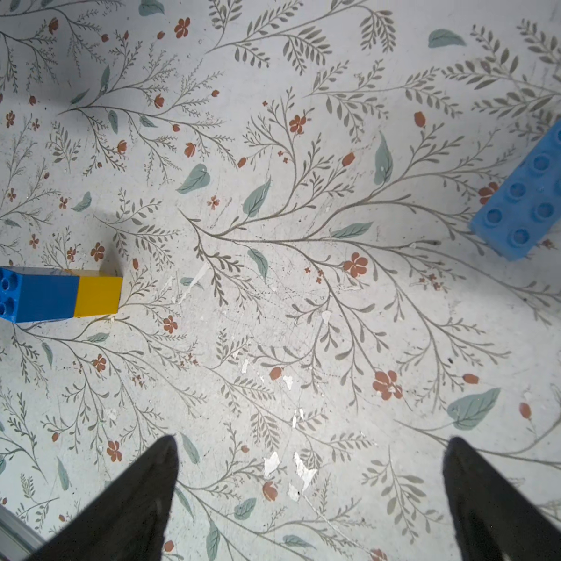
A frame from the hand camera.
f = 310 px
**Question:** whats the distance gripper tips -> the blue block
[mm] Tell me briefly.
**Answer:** Close to 237 millimetres.

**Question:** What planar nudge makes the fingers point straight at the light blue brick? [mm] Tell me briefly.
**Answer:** Roughly 117 millimetres right and 52 millimetres up.

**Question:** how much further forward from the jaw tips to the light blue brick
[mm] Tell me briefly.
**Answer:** About 103 millimetres.

